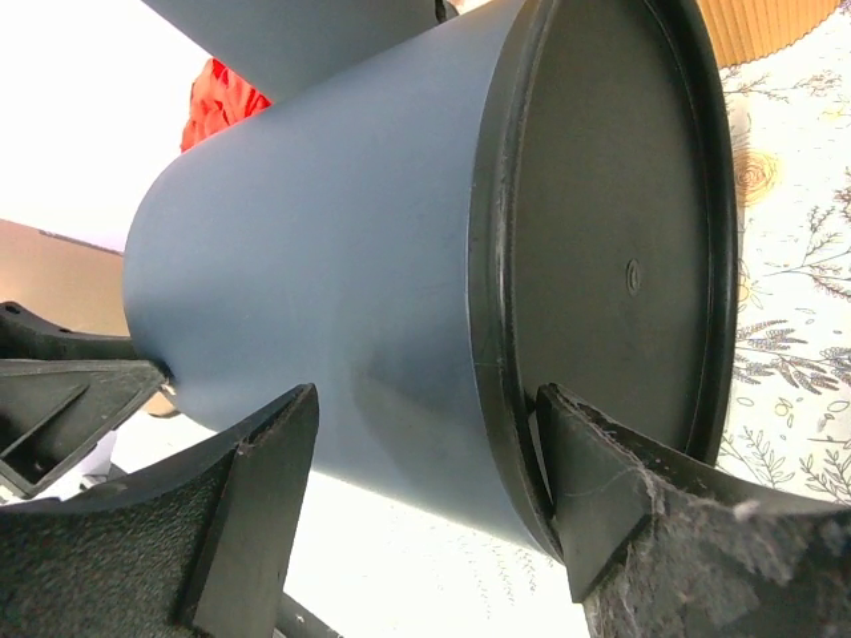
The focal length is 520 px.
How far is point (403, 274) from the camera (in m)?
0.14
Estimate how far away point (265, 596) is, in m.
0.10
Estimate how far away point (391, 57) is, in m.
0.17
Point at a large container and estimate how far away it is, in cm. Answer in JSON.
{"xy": [486, 215], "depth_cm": 11.8}
